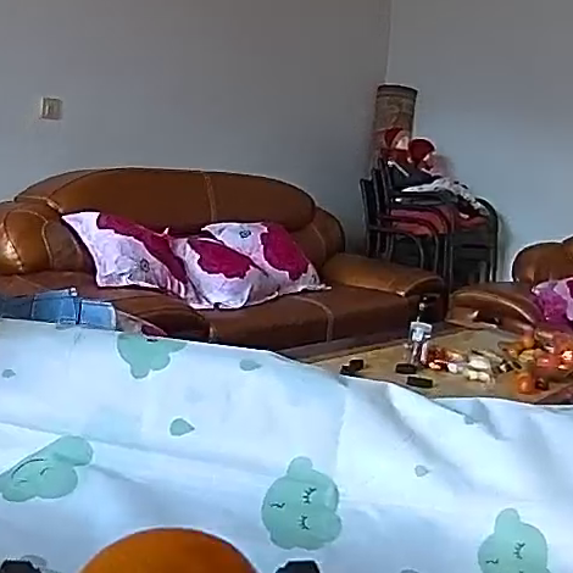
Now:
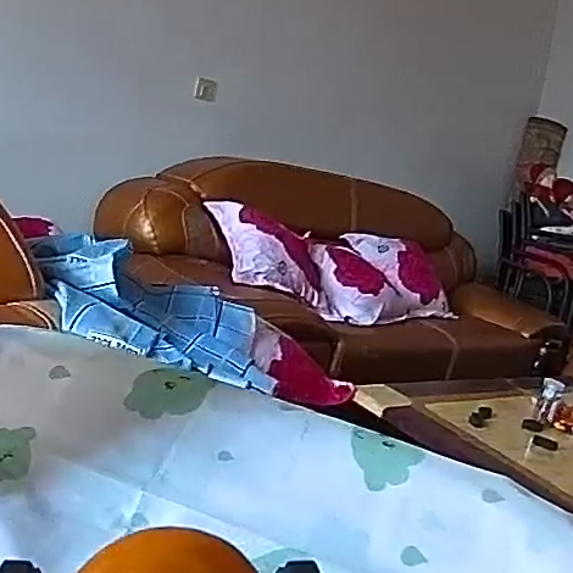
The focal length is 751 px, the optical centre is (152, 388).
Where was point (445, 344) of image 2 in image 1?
[319, 314]
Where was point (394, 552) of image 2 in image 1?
[163, 427]
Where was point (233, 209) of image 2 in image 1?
[90, 218]
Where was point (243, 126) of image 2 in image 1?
[92, 139]
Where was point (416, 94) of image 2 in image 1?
[259, 81]
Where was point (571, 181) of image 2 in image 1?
[426, 140]
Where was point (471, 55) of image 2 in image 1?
[309, 35]
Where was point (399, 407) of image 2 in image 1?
hidden
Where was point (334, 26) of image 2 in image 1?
[168, 28]
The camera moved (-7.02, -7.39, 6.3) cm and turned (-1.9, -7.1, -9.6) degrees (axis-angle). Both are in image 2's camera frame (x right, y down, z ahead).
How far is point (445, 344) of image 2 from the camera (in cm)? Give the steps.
Match in image 1: (319, 314)
Lens distortion: too large to triangulate
Depth ≈ 268.3 cm
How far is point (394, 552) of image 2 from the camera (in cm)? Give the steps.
Match in image 1: (163, 427)
Lens distortion: too large to triangulate
Depth ≈ 37.8 cm
